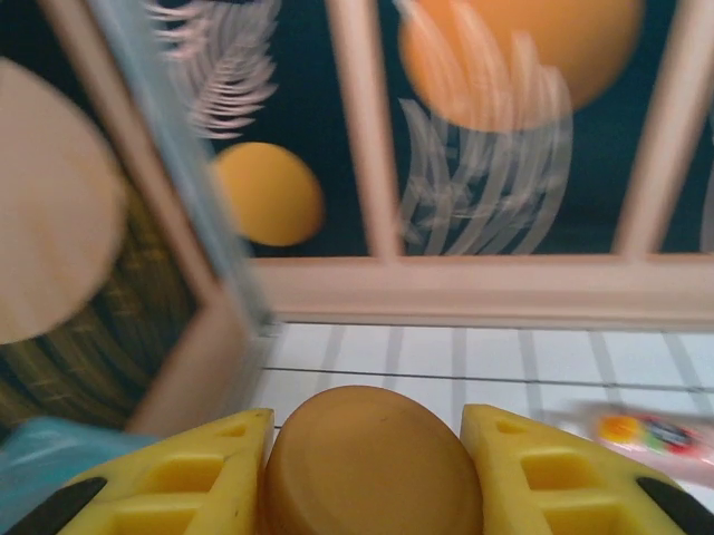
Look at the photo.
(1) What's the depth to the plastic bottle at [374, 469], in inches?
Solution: 3.0 in
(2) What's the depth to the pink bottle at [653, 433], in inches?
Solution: 18.4 in
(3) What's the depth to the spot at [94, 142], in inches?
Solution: 19.0 in
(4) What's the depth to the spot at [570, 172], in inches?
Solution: 21.8 in
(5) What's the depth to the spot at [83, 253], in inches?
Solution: 18.5 in
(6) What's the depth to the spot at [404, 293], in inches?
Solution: 29.3 in
